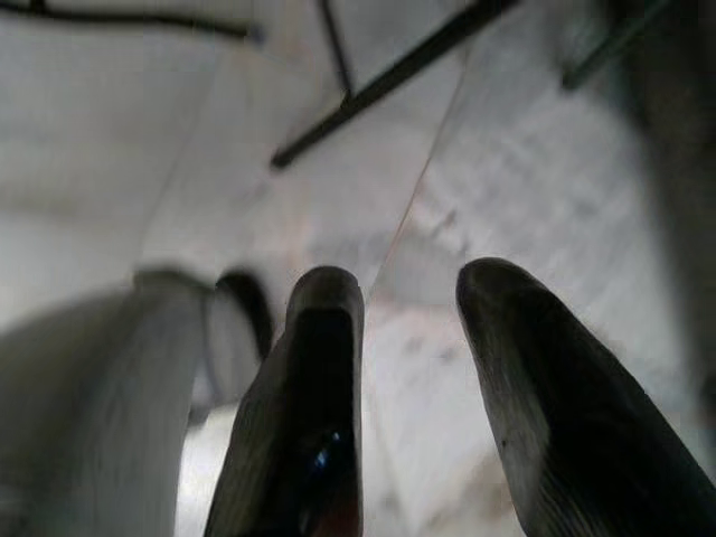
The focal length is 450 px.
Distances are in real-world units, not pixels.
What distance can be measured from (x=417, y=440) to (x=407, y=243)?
0.941 feet

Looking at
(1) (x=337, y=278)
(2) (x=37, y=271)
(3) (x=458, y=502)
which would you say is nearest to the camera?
(1) (x=337, y=278)

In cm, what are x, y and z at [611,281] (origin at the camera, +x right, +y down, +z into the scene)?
(39.4, 2.6, 70.1)

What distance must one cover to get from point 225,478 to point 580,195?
2.371ft

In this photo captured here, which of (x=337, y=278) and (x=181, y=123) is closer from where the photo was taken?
(x=337, y=278)

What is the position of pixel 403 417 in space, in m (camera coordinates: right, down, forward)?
(0.065, 0.222, 0.654)

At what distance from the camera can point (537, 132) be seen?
0.662 metres

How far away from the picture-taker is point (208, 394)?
0.865ft

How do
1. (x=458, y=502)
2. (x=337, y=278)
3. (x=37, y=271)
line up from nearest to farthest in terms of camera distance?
(x=337, y=278), (x=37, y=271), (x=458, y=502)

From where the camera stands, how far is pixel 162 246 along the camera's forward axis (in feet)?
2.009

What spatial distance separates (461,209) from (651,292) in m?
0.358

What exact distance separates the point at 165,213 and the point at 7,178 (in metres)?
0.206

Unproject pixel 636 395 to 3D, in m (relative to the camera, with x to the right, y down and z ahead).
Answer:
(0.038, 0.018, 0.062)

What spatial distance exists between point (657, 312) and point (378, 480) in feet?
1.716

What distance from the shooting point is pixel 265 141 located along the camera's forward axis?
61.7 centimetres

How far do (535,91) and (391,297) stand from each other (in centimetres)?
36.9

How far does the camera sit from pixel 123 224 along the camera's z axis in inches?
23.89

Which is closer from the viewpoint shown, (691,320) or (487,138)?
(487,138)

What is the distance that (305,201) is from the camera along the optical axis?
0.627 meters

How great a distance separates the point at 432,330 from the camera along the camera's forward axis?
653mm

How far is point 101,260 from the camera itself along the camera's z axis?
1.991ft

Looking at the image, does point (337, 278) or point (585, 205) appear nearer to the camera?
point (337, 278)

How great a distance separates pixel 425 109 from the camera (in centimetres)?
63.9
